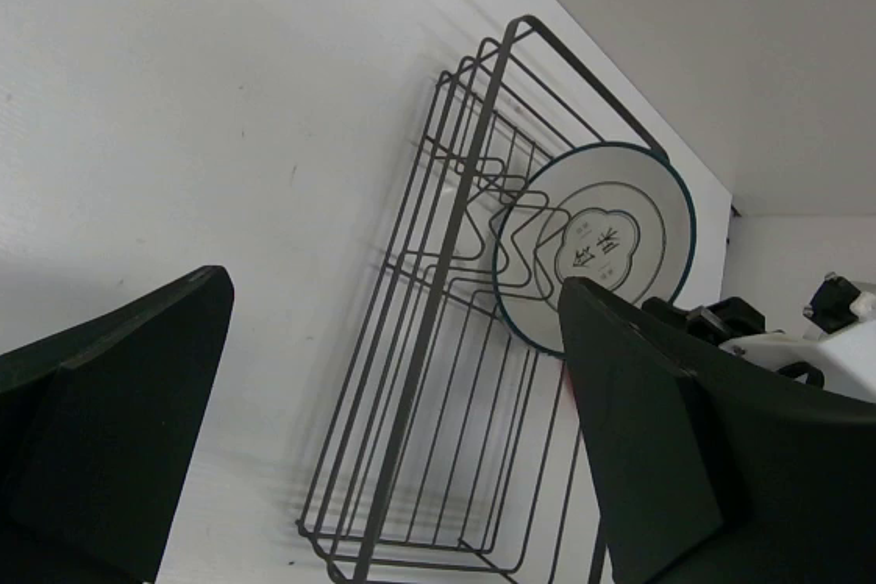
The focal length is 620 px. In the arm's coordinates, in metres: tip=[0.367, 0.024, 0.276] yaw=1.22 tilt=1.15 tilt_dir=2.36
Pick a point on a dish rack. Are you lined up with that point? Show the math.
Dish rack: at (453, 478)
Going straight down, the gripper lands at: (88, 277)
Error right in the picture ≈ 0.297 m
Error up in the picture ≈ -0.170 m
Picture right, in the arm's axes = (cos(yaw), sin(yaw)) = (cos(1.22), sin(1.22)) = (0.344, 0.939)
Picture up, in the arm's axes = (-sin(yaw), cos(yaw)) = (-0.939, 0.344)
Move = error right * picture right + error up * picture up = 0.297 * (0.344, 0.939) + (-0.170) * (-0.939, 0.344) = (0.262, 0.220) m
Goal = tip + move = (0.367, 0.024) + (0.262, 0.220) = (0.629, 0.244) m
Length of the move = sqrt(0.262^2 + 0.220^2) = 0.342 m
Lined up (within 0.02 m)? 0.342 >= 0.02, so no
